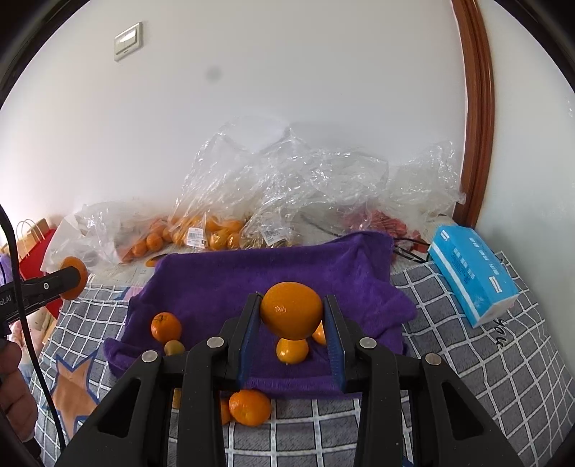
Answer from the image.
1. Pick the nearer of the spot at [455, 194] and the small orange fruit at [292, 350].
the small orange fruit at [292, 350]
2. What's the camera's distance to the blue tissue box at [472, 273] (cm)? Round it.
21 centimetres
3. From this vantage point, how far off is the tangerine at [249, 407] (cm)? Round it.
16 centimetres
4. Estimate the distance between the camera and the spot at [467, 164]. I need it in cm. Round it.
39 centimetres
5. From the viewpoint of this shot, is the spot at [295, 398] under 30 centimetres away? Yes or no?
yes
6. What is the distance between the spot at [283, 315] and the blue tissue box at [472, 273], measured point to point (cm)? Round it.
26 centimetres
